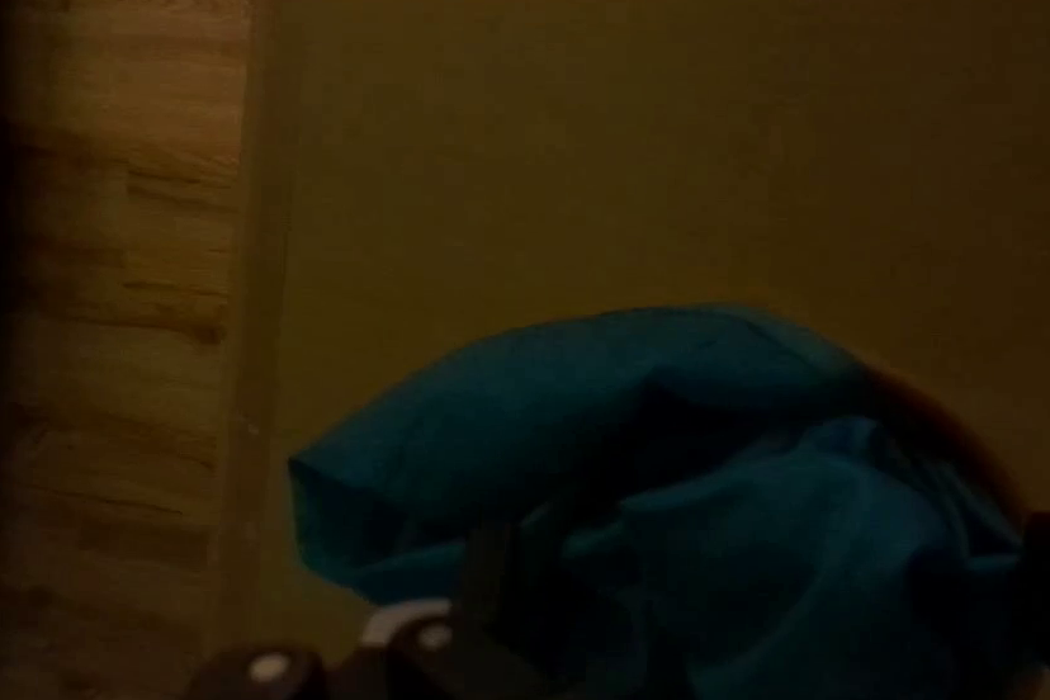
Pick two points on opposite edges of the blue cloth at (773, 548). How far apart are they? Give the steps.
Physical size ≈ 12.8 cm
Edge pixels: (402, 383), (1023, 659)
Size in the image = √((1023 - 402)² + (659 - 383)²) = 680 px
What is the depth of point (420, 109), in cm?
29.4
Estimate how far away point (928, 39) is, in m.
0.27
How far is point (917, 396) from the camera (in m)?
0.29
